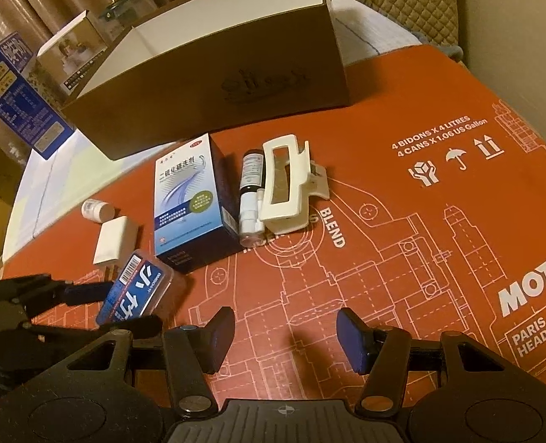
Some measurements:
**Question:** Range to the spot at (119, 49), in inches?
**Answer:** It's 16.5 inches away.

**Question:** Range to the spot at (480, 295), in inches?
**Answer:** It's 6.9 inches away.

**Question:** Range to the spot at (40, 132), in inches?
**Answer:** It's 19.3 inches away.

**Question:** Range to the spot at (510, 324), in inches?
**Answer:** It's 6.2 inches away.

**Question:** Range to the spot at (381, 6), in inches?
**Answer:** It's 24.0 inches away.

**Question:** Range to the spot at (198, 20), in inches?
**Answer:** It's 17.3 inches away.

